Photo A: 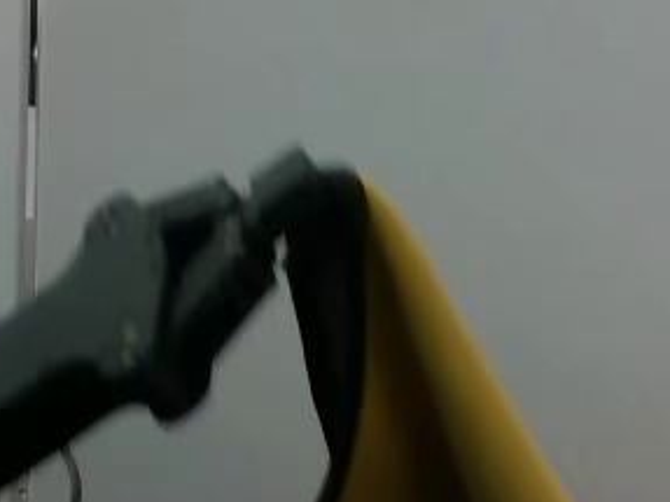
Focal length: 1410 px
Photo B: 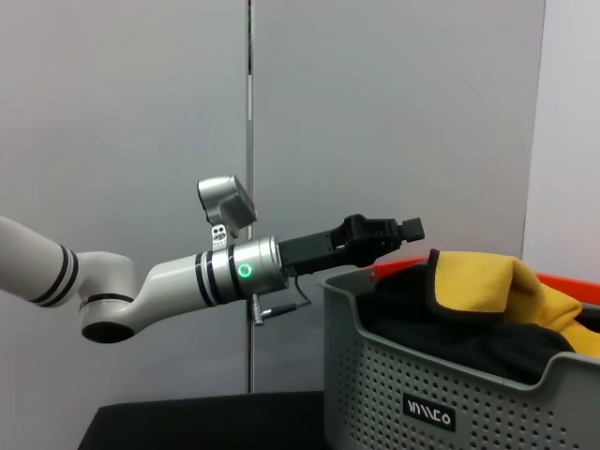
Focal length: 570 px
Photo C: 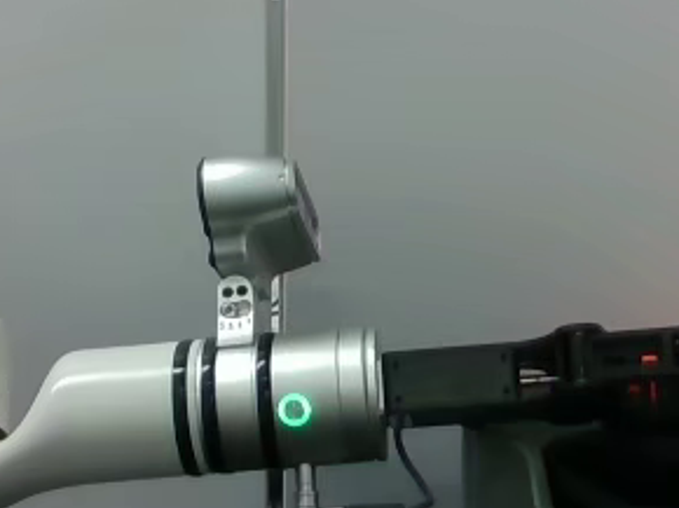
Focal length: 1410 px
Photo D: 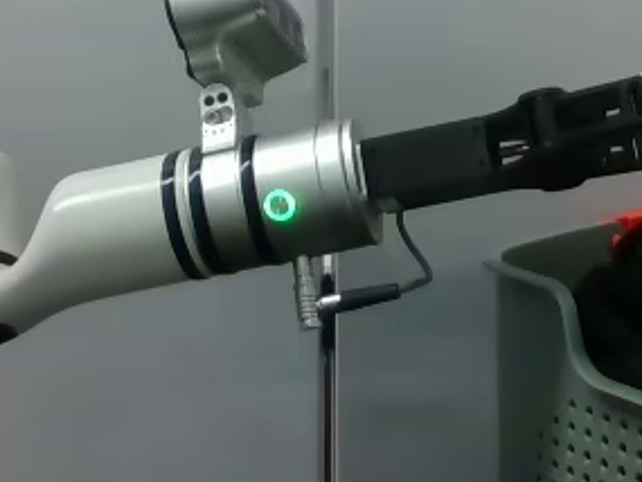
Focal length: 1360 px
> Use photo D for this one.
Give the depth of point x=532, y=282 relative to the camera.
About 59.7 centimeters.
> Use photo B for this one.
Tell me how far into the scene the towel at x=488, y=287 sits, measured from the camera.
The camera is 51.5 centimeters from the towel at x=488, y=287.
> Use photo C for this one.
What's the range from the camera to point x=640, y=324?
It's 79.0 centimeters away.
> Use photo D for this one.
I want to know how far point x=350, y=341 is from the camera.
About 77.3 centimeters from the camera.
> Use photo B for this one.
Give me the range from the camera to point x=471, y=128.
Around 80.6 centimeters.
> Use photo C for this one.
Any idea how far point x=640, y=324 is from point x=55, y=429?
Close to 37.5 centimeters.
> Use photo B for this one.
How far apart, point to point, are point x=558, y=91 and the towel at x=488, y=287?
Roughly 42.4 centimeters in a straight line.
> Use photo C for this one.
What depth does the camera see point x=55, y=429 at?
Point x=55, y=429 sits about 53.6 centimeters away.
